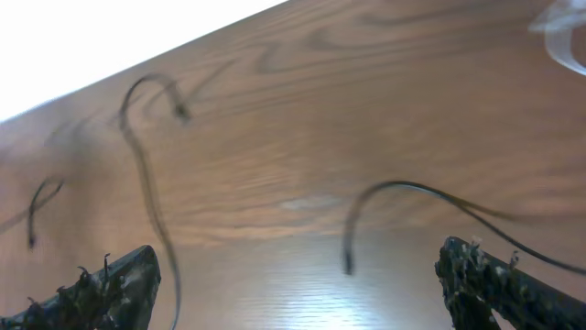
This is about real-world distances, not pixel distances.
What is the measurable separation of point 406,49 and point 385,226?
225 mm

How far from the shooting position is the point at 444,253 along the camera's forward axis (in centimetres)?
9.4

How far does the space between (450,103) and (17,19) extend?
0.61 meters

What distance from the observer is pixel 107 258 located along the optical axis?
0.55 meters

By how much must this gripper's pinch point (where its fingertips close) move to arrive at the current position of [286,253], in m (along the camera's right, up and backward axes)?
(-0.005, -0.089, -0.315)

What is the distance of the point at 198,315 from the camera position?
45.5cm

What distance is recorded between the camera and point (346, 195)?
15.21 inches

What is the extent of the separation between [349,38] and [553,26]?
223 mm

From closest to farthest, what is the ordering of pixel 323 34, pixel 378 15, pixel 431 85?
pixel 431 85
pixel 378 15
pixel 323 34

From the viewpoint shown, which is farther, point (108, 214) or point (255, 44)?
point (108, 214)

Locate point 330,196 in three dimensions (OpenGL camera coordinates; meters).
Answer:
(0.053, -0.044, -0.395)

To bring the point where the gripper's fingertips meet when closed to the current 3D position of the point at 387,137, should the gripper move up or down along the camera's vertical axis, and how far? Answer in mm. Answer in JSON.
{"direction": "up", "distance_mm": 68}

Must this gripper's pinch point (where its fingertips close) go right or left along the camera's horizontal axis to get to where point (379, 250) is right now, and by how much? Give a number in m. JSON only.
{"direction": "right", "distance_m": 0.110}

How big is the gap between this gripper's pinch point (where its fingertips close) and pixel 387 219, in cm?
29.6

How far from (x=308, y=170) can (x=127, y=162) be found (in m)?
0.36

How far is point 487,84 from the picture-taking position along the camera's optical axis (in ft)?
1.10

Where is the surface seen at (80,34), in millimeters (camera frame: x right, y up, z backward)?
(-339, 209, -475)

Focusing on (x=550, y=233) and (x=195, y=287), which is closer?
(x=550, y=233)

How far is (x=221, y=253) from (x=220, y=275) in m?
0.03

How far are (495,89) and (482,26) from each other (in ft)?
0.26

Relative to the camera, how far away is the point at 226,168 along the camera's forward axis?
18.24 inches

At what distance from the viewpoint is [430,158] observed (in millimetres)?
352

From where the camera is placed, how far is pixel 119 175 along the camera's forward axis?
21.88 inches

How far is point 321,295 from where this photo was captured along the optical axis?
385mm

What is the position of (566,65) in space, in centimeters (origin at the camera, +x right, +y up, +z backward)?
(29.1, 10.3, -31.1)

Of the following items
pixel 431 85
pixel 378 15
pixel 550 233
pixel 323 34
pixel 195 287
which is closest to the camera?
pixel 550 233

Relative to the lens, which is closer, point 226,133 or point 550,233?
point 550,233
